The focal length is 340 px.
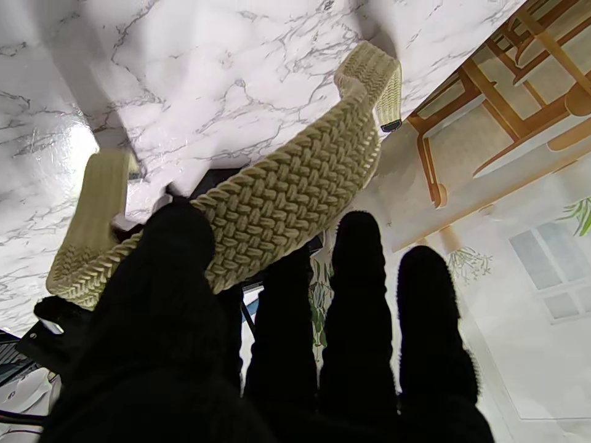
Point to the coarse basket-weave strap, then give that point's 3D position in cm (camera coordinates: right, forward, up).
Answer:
[276,209], at (-0.7, 12.0, 0.4)

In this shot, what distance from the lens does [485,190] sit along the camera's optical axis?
612mm

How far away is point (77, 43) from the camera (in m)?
0.223

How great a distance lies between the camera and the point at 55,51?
22.1cm

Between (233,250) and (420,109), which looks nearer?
(233,250)

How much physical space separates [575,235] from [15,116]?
0.693m

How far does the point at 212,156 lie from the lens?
42.4 cm

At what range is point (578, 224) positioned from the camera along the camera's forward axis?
1.677 ft

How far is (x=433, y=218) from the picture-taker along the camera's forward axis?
2.260ft

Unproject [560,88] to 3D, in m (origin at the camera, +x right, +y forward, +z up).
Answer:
(0.398, 0.527, 0.200)

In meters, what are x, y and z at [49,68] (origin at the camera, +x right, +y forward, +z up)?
(-0.171, 0.229, 0.106)

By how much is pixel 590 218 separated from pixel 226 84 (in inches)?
21.26

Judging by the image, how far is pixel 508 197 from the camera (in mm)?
583

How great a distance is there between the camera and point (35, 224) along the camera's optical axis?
39.1cm

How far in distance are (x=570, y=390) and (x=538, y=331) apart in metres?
0.094

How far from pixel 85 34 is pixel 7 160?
149 mm

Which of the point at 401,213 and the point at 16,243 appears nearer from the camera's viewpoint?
the point at 16,243

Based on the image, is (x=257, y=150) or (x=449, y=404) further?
(x=257, y=150)
